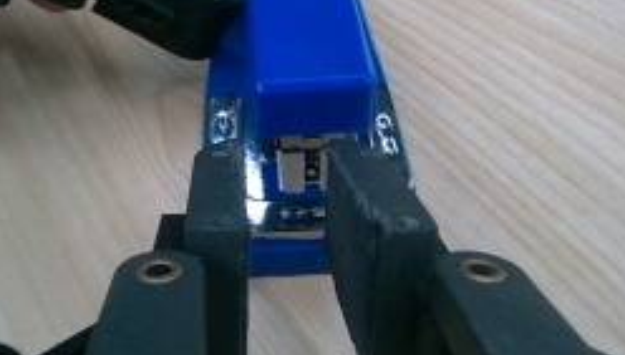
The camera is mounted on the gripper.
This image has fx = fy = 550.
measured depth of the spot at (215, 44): 0.17 m
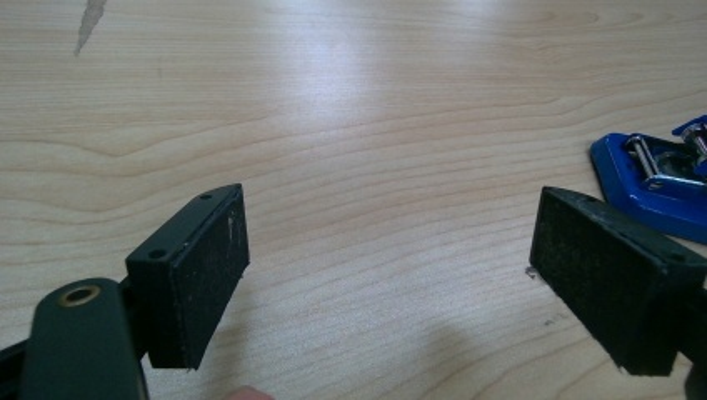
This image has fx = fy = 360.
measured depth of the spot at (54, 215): 0.12 m
